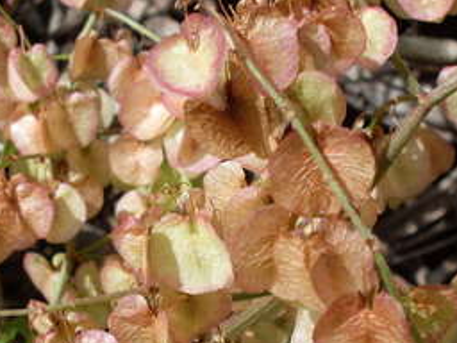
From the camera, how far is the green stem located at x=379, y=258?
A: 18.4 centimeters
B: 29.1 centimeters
A
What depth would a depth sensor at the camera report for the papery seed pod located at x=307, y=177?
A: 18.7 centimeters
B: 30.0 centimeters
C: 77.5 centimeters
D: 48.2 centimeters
A
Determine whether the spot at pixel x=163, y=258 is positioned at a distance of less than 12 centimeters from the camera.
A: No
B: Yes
A
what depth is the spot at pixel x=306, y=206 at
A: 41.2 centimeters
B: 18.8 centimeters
B
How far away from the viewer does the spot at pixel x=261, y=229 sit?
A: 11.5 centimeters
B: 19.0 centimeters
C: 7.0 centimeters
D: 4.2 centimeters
B
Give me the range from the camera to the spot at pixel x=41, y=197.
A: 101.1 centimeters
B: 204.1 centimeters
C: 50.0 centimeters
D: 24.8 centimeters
D
